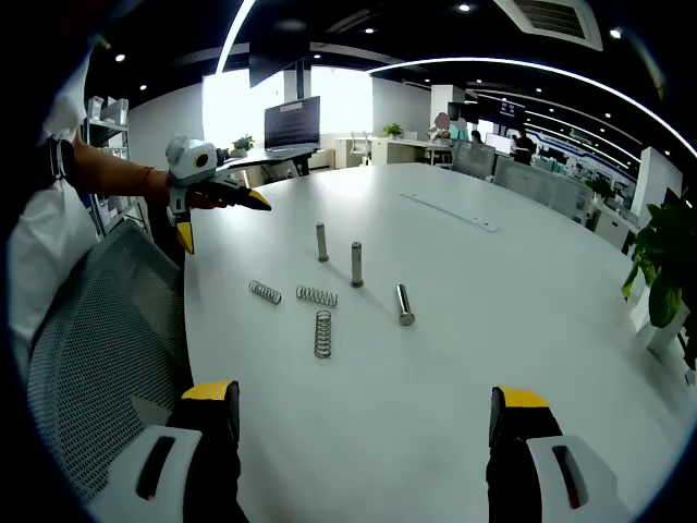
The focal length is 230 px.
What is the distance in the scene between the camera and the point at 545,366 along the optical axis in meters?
0.18

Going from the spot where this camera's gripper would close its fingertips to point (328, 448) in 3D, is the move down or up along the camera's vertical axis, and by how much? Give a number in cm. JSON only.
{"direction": "down", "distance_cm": 6.7}

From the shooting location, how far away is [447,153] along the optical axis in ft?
11.70

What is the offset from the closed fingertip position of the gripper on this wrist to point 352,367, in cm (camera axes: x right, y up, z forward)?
(-1.1, -2.1, 7.6)

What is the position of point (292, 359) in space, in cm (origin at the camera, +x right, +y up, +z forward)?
(-6.5, -7.8, 20.7)

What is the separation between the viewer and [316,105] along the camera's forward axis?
0.77 metres

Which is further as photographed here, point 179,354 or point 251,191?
point 251,191

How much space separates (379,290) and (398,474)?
0.21 m

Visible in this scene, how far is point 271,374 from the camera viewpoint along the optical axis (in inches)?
7.55

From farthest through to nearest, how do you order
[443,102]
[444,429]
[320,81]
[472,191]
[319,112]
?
[443,102], [320,81], [319,112], [472,191], [444,429]

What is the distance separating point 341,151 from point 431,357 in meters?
4.91

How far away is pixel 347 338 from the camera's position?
22.9cm

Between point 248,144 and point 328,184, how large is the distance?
287.8 cm

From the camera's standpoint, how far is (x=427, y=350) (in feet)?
0.71

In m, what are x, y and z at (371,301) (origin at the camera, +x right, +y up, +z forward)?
(0.015, -0.027, 0.274)

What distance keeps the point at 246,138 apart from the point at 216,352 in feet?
11.22

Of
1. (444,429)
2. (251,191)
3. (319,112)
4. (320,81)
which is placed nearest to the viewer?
(444,429)

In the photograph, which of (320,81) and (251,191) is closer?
(251,191)

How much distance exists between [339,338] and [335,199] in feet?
1.47

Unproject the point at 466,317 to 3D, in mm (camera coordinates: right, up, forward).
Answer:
(126, -46, 250)

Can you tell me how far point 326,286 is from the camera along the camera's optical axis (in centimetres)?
29.8

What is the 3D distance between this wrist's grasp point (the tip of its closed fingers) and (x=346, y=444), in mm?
68

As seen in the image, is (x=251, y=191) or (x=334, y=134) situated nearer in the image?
(x=251, y=191)

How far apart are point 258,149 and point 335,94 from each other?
2.24 meters

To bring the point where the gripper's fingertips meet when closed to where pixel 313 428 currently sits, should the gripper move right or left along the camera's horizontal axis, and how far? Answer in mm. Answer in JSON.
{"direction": "left", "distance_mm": 41}

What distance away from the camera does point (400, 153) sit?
146.45 inches

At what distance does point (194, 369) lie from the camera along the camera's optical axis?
183 mm
